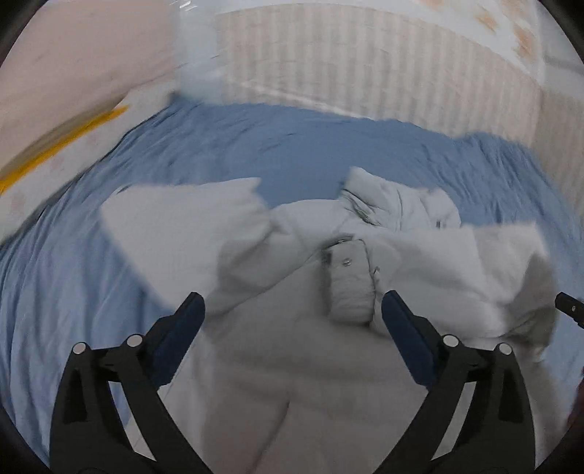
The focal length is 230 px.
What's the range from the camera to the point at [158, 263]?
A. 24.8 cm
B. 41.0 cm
A
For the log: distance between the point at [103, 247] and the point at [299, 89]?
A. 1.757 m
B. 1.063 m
B
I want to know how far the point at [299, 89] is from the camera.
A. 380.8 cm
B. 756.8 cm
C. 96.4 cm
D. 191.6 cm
C
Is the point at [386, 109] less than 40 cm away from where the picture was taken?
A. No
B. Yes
A
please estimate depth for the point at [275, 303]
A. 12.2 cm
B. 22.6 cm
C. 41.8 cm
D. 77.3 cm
B
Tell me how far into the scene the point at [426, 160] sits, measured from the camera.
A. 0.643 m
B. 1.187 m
A
